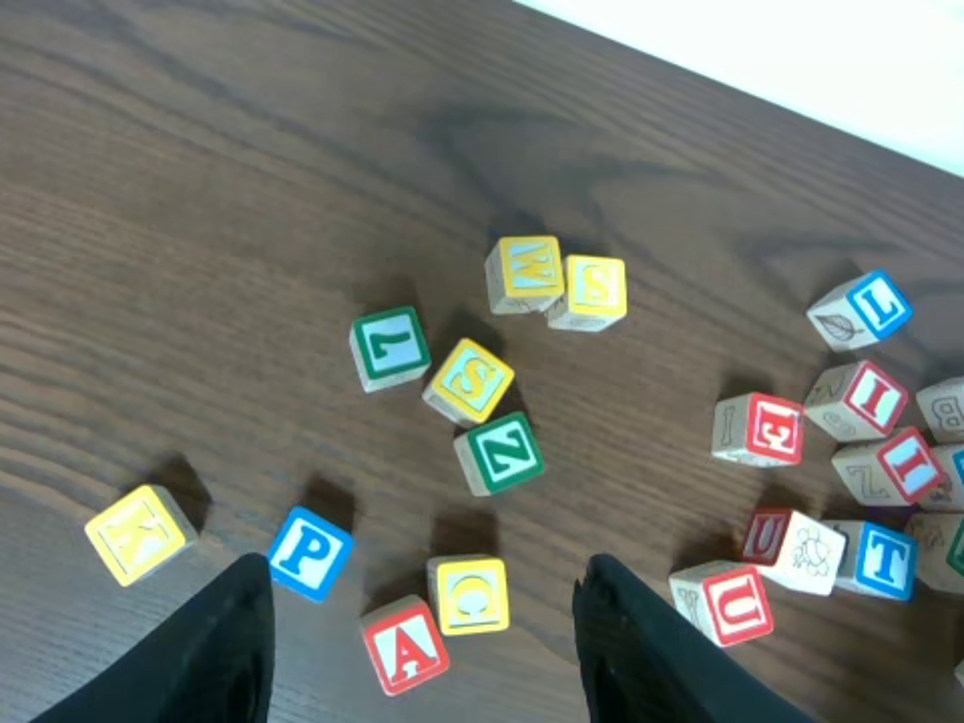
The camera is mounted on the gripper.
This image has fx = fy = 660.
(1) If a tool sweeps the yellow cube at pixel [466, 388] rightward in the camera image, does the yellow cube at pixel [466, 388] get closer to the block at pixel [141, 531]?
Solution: no
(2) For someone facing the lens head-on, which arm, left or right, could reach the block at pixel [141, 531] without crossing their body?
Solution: right
